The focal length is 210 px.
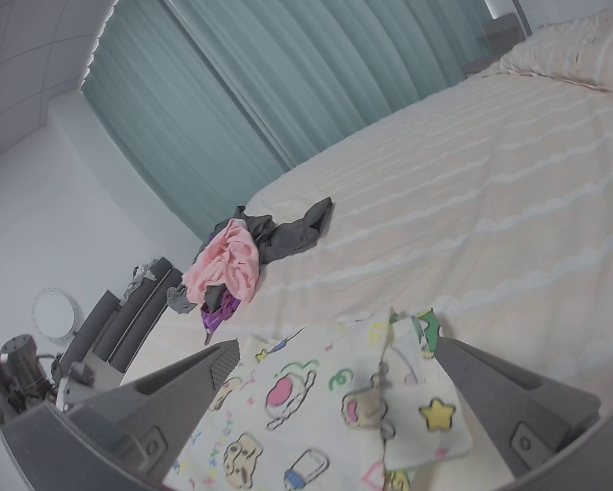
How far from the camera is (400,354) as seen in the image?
12.0 centimetres

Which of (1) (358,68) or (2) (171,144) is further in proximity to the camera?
(2) (171,144)

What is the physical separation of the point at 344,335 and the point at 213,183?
205.0cm

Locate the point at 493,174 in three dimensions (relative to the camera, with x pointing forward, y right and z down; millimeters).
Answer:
(210, 253, -97)

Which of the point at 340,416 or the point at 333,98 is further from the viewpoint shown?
the point at 333,98

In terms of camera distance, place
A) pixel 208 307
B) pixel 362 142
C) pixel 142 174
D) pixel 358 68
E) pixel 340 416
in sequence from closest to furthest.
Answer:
1. pixel 340 416
2. pixel 208 307
3. pixel 362 142
4. pixel 358 68
5. pixel 142 174

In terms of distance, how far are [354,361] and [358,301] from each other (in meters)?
0.097

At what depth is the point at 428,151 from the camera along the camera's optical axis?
1.222 feet

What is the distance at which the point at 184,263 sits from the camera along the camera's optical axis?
86.13 inches

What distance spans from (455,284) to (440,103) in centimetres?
80.4

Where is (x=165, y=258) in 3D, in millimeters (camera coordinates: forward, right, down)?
(2070, -1526, 149)

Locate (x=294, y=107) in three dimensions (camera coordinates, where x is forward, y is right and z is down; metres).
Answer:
(1.283, -0.102, -0.939)

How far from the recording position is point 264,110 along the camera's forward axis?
1.339 m

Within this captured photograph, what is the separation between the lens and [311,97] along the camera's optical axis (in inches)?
47.69

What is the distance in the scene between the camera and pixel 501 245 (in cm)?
14.9

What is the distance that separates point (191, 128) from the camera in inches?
61.15

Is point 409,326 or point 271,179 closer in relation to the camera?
point 409,326

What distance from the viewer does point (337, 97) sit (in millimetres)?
1172

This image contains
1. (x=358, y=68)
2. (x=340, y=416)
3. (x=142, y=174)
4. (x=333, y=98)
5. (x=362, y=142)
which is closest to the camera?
(x=340, y=416)

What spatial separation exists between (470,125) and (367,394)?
53.3 centimetres

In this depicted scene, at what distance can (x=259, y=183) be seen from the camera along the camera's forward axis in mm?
1752

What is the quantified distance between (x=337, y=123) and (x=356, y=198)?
1.129 m

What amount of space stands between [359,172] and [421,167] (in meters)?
0.209
